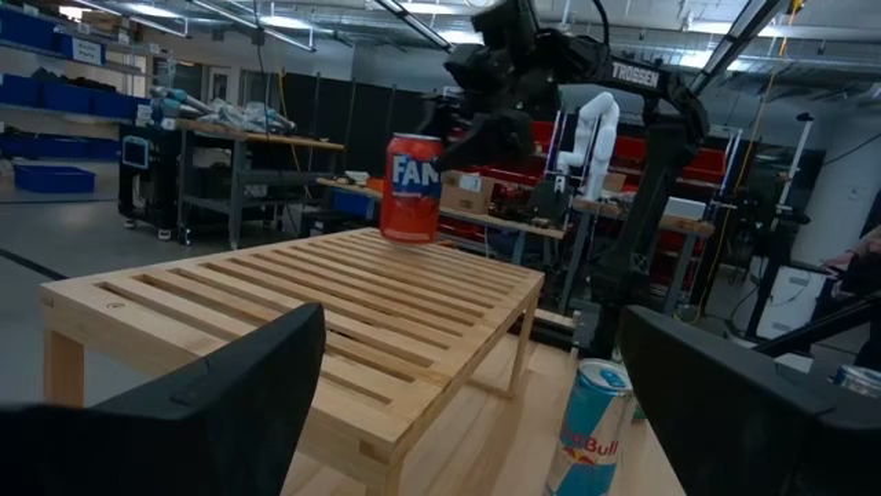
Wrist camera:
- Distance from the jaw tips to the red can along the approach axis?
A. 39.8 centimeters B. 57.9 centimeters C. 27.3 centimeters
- A. 39.8 centimeters
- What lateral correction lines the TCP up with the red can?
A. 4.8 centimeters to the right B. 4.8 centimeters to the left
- B. 4.8 centimeters to the left
